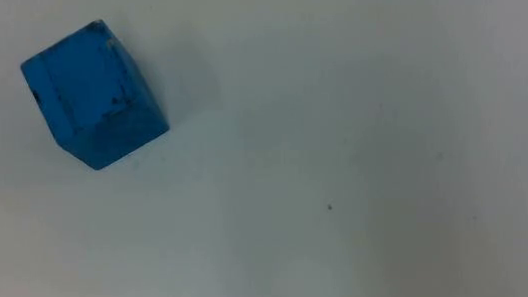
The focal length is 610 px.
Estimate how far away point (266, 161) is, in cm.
33.8
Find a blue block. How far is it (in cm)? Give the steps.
Pixel: (95, 95)
Edges: (61, 40), (126, 155)
Size in pixels = sqrt((126 - 61)^2 + (155 - 40)^2) = 132 px
Actual size: about 6.8 cm
Distance from the camera = focal length * actual size / size in pixels = 610 * 6.8 / 132 = 31.4 cm
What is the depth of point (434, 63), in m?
0.333
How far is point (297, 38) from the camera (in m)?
0.347
